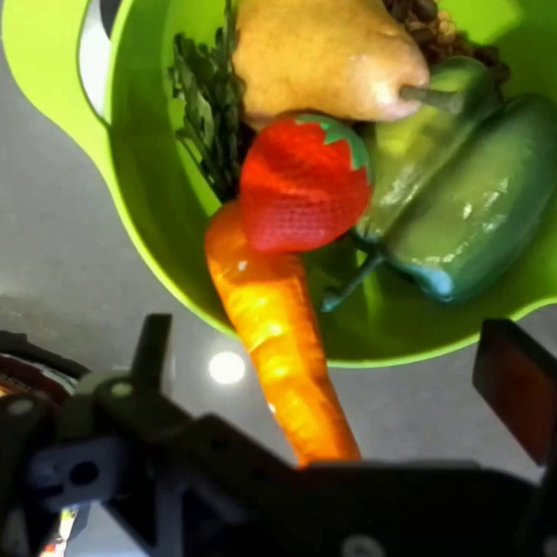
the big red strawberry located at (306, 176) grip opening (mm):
42
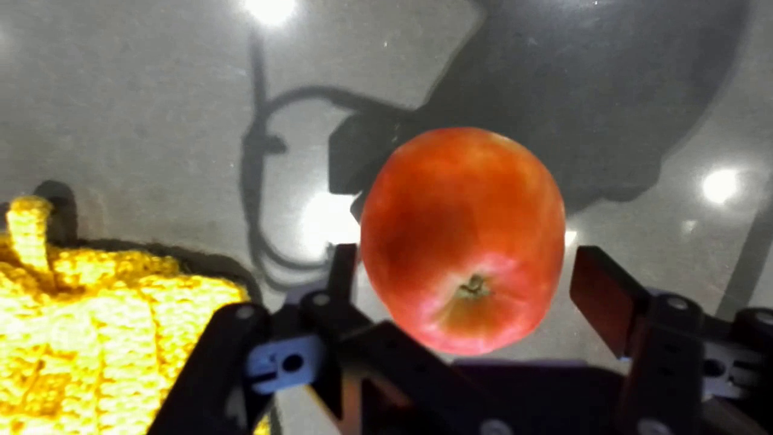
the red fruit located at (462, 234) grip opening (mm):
72
